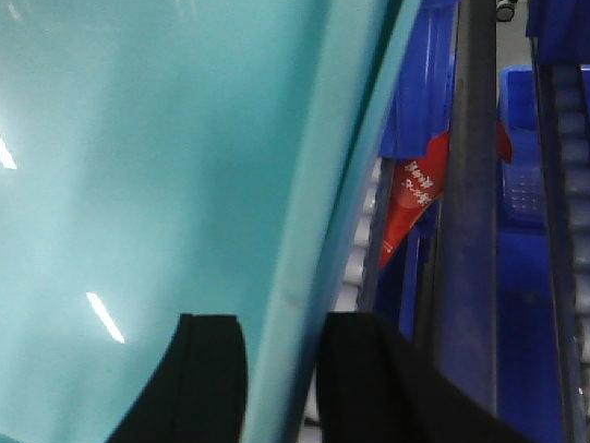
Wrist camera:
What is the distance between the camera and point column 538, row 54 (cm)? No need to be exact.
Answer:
53 cm
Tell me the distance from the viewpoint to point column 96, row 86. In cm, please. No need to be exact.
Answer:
21 cm
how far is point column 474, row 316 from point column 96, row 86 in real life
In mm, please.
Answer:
251 mm
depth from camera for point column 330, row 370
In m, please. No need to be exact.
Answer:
0.10 m
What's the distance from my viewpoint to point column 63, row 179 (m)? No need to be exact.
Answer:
0.21 m
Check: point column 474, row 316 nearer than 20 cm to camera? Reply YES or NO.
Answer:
NO
